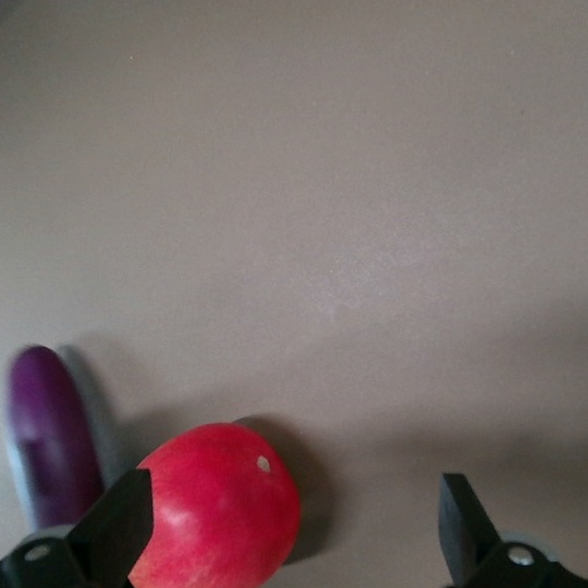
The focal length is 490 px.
<question>To point the jaws dead-on at the apple seen at (226, 510), how much should they move horizontally and vertically in the tool frame in cm?</question>
<answer>3.0 centimetres left, 2.3 centimetres down</answer>
<question>how far ahead of the gripper tips is the apple seen at (226, 510) along its axis
Report lengths in cm.</question>
<answer>2.3 centimetres</answer>
